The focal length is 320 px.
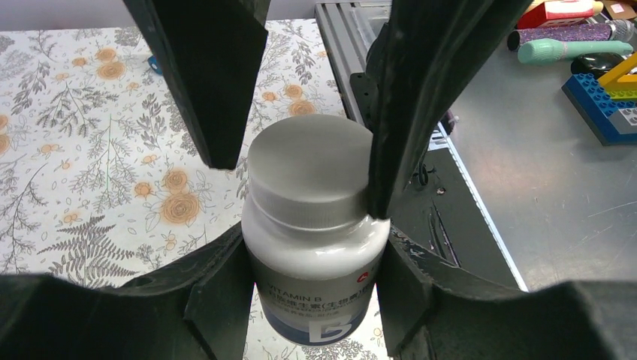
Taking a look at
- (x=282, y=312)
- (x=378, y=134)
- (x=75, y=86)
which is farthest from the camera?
(x=75, y=86)

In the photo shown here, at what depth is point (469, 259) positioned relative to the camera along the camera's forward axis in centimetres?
37.6

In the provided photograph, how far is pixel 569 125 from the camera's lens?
50.9 cm

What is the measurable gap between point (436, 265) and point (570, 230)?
432 millimetres

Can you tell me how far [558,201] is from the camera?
431mm

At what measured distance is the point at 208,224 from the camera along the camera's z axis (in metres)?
0.377

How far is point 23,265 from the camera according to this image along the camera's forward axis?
1.104ft

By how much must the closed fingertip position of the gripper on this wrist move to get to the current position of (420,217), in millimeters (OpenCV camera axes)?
(127, 24, 251)

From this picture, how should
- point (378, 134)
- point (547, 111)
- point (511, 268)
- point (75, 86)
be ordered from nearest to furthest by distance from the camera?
1. point (378, 134)
2. point (511, 268)
3. point (75, 86)
4. point (547, 111)

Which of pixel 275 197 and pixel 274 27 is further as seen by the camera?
pixel 274 27

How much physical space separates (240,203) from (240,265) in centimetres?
29.3

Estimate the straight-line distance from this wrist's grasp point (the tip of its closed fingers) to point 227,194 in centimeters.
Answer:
27.4

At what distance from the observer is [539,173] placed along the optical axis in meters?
0.453

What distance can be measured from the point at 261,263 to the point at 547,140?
541 millimetres

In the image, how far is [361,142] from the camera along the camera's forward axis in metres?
0.095

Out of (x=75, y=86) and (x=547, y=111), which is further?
(x=547, y=111)

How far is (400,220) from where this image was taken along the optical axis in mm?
398

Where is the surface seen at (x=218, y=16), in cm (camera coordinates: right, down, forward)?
(-3.0, -4.9, 9.4)

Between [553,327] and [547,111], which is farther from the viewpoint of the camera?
[547,111]

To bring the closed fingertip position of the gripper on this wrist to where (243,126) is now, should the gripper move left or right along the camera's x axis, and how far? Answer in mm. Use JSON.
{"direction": "left", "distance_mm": 26}

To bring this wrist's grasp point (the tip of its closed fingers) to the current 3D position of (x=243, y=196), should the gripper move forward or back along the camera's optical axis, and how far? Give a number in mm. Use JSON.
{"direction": "forward", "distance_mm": 251}

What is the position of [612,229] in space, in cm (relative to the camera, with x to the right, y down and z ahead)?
(38.0, 6.0, 41.5)

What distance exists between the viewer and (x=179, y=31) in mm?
84

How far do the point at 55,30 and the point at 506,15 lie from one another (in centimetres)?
70.5

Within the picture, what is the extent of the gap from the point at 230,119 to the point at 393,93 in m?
0.064

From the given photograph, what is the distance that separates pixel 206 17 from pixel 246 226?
0.062 meters

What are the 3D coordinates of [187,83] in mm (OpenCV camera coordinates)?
(-37, -28, 90)
